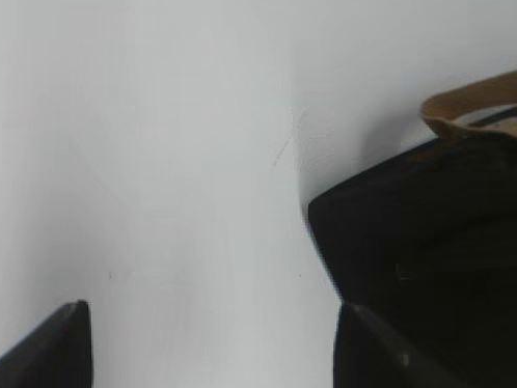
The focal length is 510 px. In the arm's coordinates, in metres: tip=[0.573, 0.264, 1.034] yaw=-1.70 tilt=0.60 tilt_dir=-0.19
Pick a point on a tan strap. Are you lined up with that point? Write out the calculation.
Tan strap: pixel (477, 103)
Spot straight below the gripper: (189, 328)
Gap right in the image ~ 0.210 m
Gap up in the image ~ 0.165 m
Image right, in the arm's axes = (cos(yaw), sin(yaw)) = (cos(-1.70), sin(-1.70)) = (-0.129, -0.992)
Image up, in the arm's axes = (-sin(yaw), cos(yaw)) = (0.992, -0.129)
Move = gap right * image right + gap up * image up = 0.210 * (-0.129, -0.992) + 0.165 * (0.992, -0.129) = (0.137, -0.230) m
Target = tip + move = (0.573, 0.264) + (0.137, -0.230) = (0.710, 0.034) m
Length of the move = sqrt(0.137**2 + (-0.230)**2) = 0.268 m
Lined up (within 0.02 m)? 0.268 >= 0.02, so no
